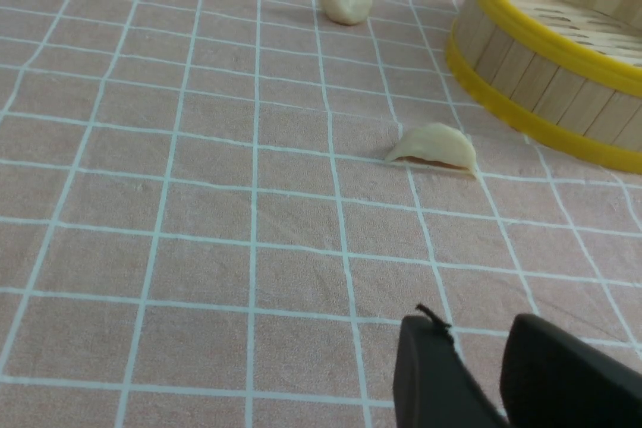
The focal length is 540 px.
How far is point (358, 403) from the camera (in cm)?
21.5
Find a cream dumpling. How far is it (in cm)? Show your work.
Position in the image: (437, 149)
Opposite edges: (432, 163), (440, 123)
Size in the image = sqrt((440 - 432)**2 + (163 - 123)**2) = 41 px
Actual size ~ 2.6 cm
Distance from the camera = focal length * actual size / size in the image = 540 * 2.6 / 41 = 34.2 cm
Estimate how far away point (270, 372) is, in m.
0.218
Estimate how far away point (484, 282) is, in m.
0.272
